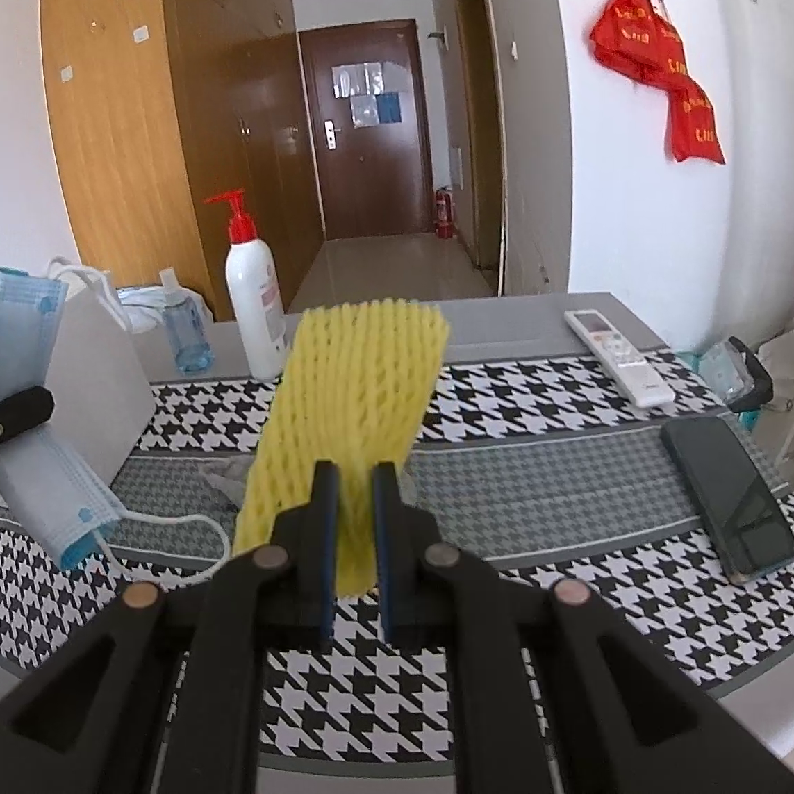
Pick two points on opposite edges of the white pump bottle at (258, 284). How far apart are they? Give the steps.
Actual span ~ 5.3 cm
Edges: (227, 291), (278, 280)
Span in pixels = sqrt((278 - 227)**2 + (291 - 280)**2) = 52 px
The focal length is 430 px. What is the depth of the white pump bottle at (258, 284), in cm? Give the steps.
Depth = focal length * actual span / span in pixels = 430 * 5.3 / 52 = 43.8 cm
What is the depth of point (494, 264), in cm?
274.8
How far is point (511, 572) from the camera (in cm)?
22.6
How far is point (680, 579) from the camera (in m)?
0.184
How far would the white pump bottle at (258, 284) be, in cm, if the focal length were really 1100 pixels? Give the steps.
Depth = focal length * actual span / span in pixels = 1100 * 5.3 / 52 = 112.1 cm
